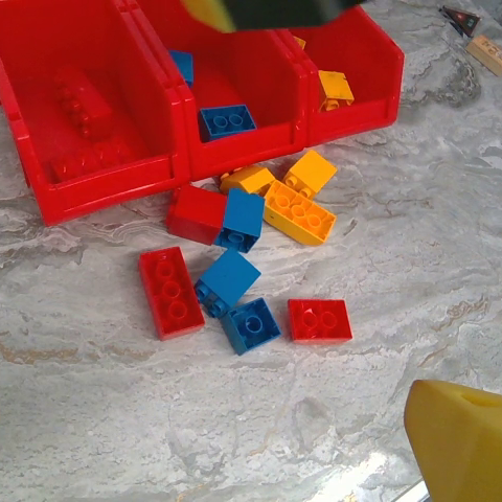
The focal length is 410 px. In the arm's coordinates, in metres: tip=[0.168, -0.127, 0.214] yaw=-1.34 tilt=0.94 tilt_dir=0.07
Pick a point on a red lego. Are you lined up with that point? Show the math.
Red lego: pixel (164, 276)
Where the gripper would land if lowered straight down: (133, 442)
Gap right in the picture ~ 0.014 m
Gap up in the picture ~ 0.111 m
Picture right, in the arm's axes = (cos(yaw), sin(yaw)) = (cos(-1.34), sin(-1.34)) = (0.229, -0.973)
Picture up, in the arm's axes = (-sin(yaw), cos(yaw)) = (0.973, 0.229)
Move = gap right * picture right + gap up * picture up = 0.014 * (0.229, -0.973) + 0.111 * (0.973, 0.229) = (0.111, 0.012) m
New position = tip + move = (0.168, -0.127) + (0.111, 0.012) = (0.279, -0.115) m
Length of the move = sqrt(0.111**2 + 0.012**2) = 0.112 m
Lined up (within 0.02 m)? 0.112 >= 0.02, so no
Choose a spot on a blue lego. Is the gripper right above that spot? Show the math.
Blue lego: pixel (232, 274)
Where the gripper would land if lowered straight down: (133, 442)
Gap right in the picture ~ 0.063 m
Gap up in the picture ~ 0.112 m
Picture right, in the arm's axes = (cos(yaw), sin(yaw)) = (cos(-1.34), sin(-1.34)) = (0.229, -0.973)
Picture up, in the arm's axes = (-sin(yaw), cos(yaw)) = (0.973, 0.229)
Move = gap right * picture right + gap up * picture up = 0.063 * (0.229, -0.973) + 0.112 * (0.973, 0.229) = (0.123, -0.036) m
New position = tip + move = (0.168, -0.127) + (0.123, -0.036) = (0.291, -0.163) m
Length of the move = sqrt(0.123**2 + (-0.036)**2) = 0.128 m
Lined up (within 0.02 m)? 0.128 >= 0.02, so no
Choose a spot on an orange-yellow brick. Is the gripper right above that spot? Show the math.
Orange-yellow brick: pixel (290, 211)
Where the gripper would land if lowered straight down: (133, 442)
Gap right in the picture ~ 0.121 m
Gap up in the picture ~ 0.182 m
Picture right, in the arm's axes = (cos(yaw), sin(yaw)) = (cos(-1.34), sin(-1.34)) = (0.229, -0.973)
Picture up, in the arm's axes = (-sin(yaw), cos(yaw)) = (0.973, 0.229)
Move = gap right * picture right + gap up * picture up = 0.121 * (0.229, -0.973) + 0.182 * (0.973, 0.229) = (0.205, -0.076) m
New position = tip + move = (0.168, -0.127) + (0.205, -0.076) = (0.373, -0.203) m
Length of the move = sqrt(0.205**2 + (-0.076)**2) = 0.219 m
Lined up (within 0.02 m)? 0.219 >= 0.02, so no
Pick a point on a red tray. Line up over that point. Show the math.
Red tray: pixel (111, 44)
Where the gripper would land if lowered straight down: (133, 442)
Gap right in the picture ~ -0.046 m
Gap up in the picture ~ 0.326 m
Picture right, in the arm's axes = (cos(yaw), sin(yaw)) = (cos(-1.34), sin(-1.34)) = (0.229, -0.973)
Picture up, in the arm's axes = (-sin(yaw), cos(yaw)) = (0.973, 0.229)
Move = gap right * picture right + gap up * picture up = -0.046 * (0.229, -0.973) + 0.326 * (0.973, 0.229) = (0.307, 0.119) m
New position = tip + move = (0.168, -0.127) + (0.307, 0.119) = (0.475, -0.008) m
Length of the move = sqrt(0.307**2 + 0.119**2) = 0.329 m
Lined up before moving (within 0.02 m)? 0.329 >= 0.02, so no
